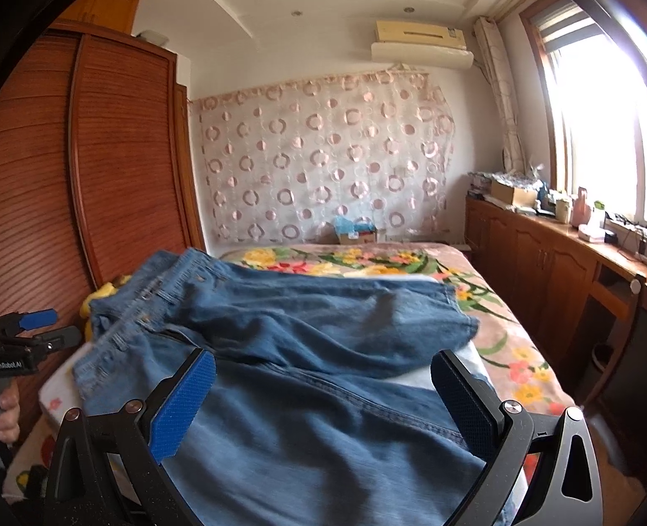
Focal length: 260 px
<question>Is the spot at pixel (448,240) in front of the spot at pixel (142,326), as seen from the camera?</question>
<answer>no</answer>
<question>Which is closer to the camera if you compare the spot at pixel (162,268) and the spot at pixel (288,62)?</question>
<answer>spot at pixel (162,268)</answer>
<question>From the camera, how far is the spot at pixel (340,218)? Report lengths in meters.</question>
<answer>2.23</answer>
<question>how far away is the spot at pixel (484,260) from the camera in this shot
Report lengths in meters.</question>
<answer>1.82</answer>
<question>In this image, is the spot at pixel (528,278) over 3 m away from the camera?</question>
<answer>no</answer>
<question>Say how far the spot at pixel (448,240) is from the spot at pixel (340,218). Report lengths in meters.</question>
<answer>0.94</answer>
